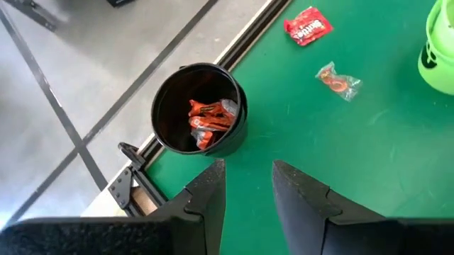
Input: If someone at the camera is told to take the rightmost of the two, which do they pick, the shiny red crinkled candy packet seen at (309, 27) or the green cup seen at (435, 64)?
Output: the green cup
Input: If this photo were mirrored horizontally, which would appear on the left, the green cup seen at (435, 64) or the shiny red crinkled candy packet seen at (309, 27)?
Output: the green cup
